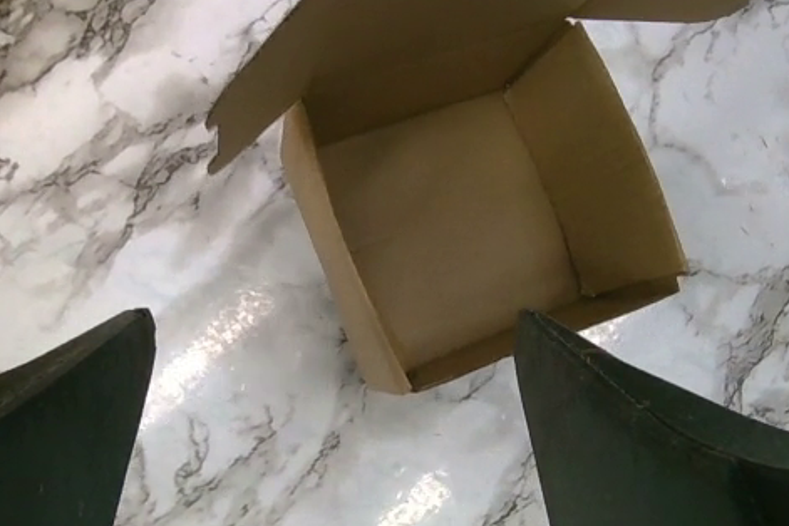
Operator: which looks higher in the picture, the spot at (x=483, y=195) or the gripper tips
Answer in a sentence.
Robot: The spot at (x=483, y=195) is higher in the picture.
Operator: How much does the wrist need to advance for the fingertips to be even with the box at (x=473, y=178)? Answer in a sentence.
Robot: To be level with the box at (x=473, y=178), the gripper must still advance 0.12 m.
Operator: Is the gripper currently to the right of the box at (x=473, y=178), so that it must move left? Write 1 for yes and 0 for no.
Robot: 0
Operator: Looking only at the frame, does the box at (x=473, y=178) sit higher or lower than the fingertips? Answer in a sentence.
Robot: The box at (x=473, y=178) is higher in the frame.
